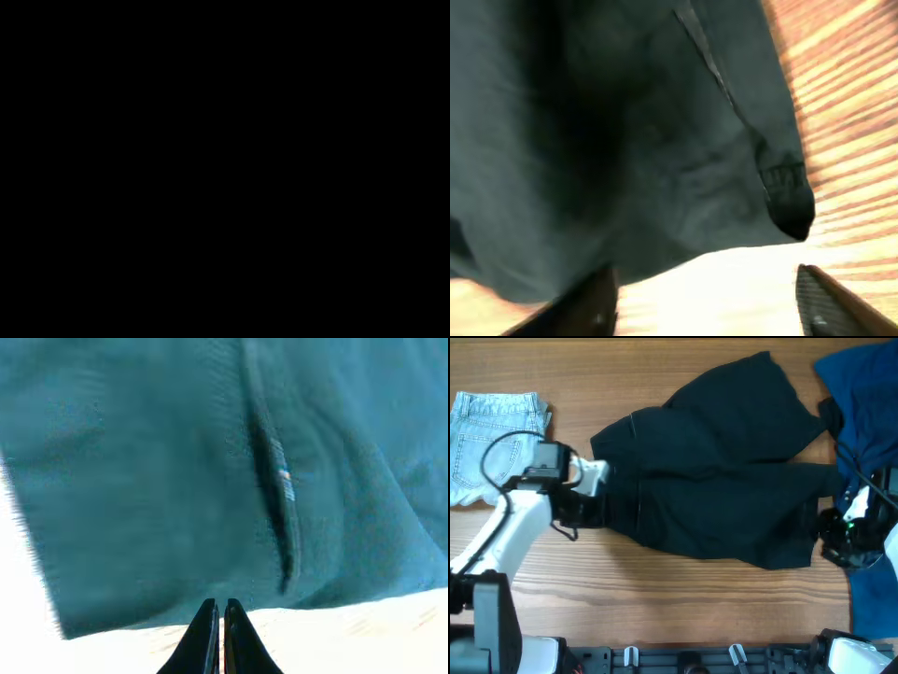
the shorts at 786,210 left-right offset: 40 millimetres right.
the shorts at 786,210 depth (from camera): 167 millimetres.
